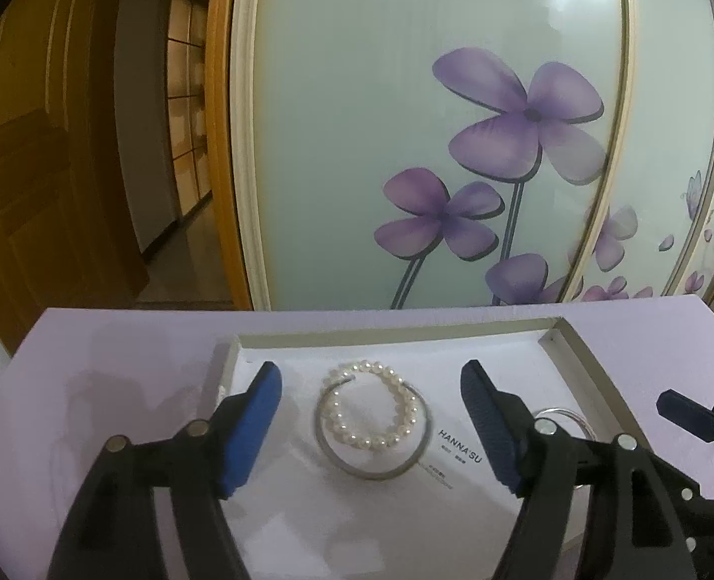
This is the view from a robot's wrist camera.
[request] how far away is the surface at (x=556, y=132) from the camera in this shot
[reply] roughly 484 mm
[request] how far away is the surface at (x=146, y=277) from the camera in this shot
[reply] roughly 1541 mm
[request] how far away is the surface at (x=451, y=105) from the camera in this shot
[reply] roughly 462 mm
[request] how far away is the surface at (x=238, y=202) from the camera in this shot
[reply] roughly 529 mm
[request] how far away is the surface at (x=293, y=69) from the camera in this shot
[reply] roughly 411 mm
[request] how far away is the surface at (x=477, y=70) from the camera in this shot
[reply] roughly 419 mm
